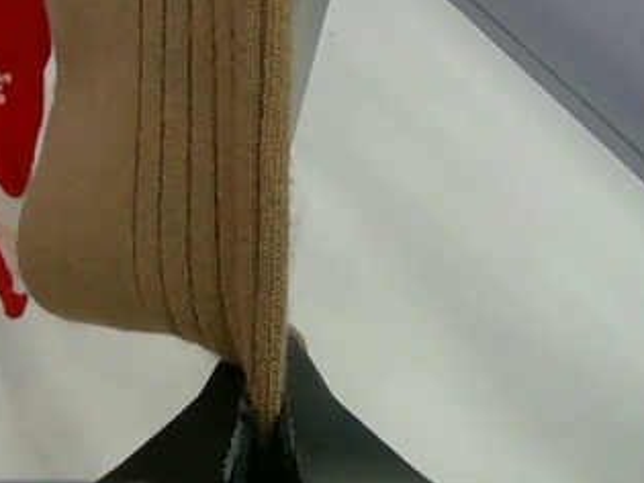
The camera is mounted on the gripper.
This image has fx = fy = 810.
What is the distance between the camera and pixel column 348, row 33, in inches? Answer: 25.3 in
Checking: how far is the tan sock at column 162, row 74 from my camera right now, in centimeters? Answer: 11.7 cm
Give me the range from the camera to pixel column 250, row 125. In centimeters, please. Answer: 10.5 cm
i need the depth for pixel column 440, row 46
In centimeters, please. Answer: 66.6 cm
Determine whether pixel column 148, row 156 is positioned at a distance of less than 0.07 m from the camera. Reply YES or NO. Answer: NO
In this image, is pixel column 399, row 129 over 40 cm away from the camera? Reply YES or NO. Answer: YES
